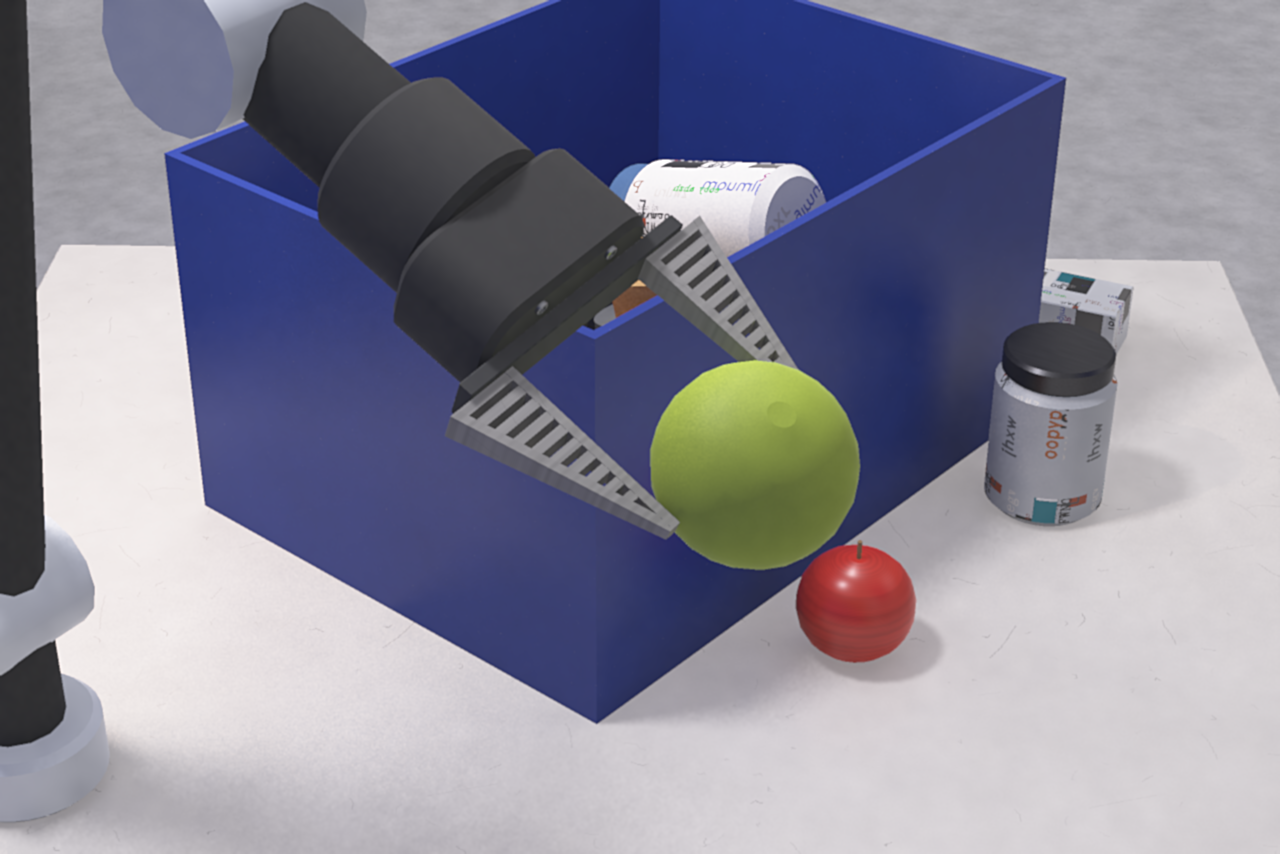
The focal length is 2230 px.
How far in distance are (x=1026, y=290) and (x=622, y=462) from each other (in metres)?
0.366

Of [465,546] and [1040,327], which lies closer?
[465,546]

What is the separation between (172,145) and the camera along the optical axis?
11.238 feet

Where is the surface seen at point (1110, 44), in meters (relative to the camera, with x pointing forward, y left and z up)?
(3.801, -0.803, 0.652)

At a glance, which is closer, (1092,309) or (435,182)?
(435,182)

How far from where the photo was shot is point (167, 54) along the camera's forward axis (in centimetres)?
73.9

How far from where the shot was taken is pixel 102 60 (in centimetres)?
371.3

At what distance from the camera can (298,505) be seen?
1211mm

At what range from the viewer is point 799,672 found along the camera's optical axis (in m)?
1.147

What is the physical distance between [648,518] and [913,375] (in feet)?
1.868

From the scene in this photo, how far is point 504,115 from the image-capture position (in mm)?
1350

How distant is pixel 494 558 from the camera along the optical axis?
43.75 inches

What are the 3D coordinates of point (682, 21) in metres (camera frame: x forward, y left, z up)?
(1.422, -0.027, 0.259)

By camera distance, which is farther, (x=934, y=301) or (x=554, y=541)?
(x=934, y=301)

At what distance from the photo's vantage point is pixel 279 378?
1174 mm

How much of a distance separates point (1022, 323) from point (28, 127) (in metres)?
0.648

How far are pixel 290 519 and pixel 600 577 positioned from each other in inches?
9.18
